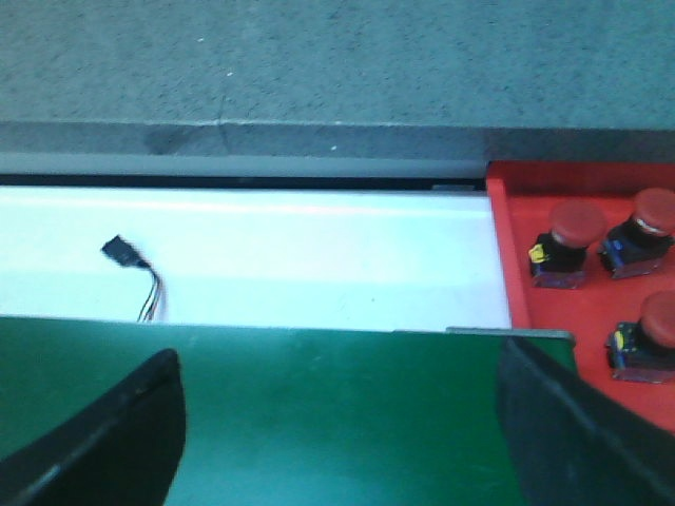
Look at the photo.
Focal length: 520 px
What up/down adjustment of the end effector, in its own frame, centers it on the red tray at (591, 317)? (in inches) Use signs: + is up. -4.8
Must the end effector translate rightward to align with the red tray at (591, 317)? Yes.
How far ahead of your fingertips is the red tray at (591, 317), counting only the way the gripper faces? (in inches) 9.8
